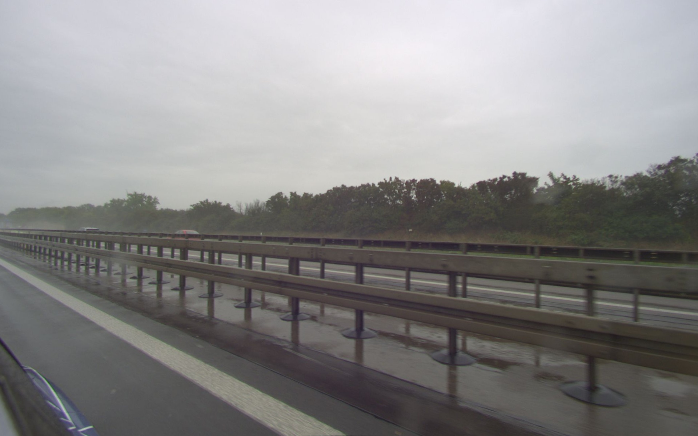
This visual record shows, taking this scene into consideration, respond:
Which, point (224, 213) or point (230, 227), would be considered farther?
point (224, 213)

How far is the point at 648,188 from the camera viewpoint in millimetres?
23427

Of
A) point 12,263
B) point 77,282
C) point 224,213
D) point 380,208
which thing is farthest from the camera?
point 224,213

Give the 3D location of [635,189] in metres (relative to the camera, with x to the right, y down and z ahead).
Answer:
(18.71, -1.68, 23.26)

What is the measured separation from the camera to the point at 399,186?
35731 mm

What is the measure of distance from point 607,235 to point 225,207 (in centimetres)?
5173

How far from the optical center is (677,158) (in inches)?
921

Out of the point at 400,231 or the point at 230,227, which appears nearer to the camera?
the point at 400,231

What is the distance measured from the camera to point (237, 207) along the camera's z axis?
5274cm

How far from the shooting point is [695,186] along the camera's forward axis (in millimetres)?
20913

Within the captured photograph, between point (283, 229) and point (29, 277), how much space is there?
110ft

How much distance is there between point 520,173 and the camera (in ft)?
96.3

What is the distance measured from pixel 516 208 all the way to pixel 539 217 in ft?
7.74

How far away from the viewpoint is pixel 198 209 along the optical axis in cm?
5930

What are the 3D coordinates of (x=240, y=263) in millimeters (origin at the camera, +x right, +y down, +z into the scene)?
(-4334, 1920, 15235)

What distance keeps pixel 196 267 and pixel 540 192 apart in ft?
85.9

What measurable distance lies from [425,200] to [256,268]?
22860mm

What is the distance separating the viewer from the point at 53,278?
10.2m

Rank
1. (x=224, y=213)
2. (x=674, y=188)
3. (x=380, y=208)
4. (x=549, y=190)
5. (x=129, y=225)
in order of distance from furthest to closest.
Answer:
(x=129, y=225) > (x=224, y=213) > (x=380, y=208) > (x=549, y=190) > (x=674, y=188)

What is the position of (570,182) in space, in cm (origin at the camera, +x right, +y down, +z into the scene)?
(1698, -252, 2716)

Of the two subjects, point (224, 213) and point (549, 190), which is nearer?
point (549, 190)

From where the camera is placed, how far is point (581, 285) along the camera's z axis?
10.2 feet

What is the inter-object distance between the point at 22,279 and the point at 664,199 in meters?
30.6
